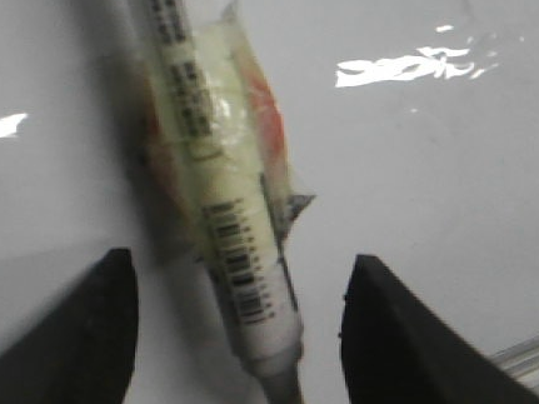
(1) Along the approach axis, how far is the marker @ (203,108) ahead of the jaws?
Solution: About 5 mm along the axis.
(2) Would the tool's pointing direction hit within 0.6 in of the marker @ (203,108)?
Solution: No.
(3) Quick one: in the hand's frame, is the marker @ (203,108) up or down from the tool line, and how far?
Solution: Move the gripper 36 mm up.
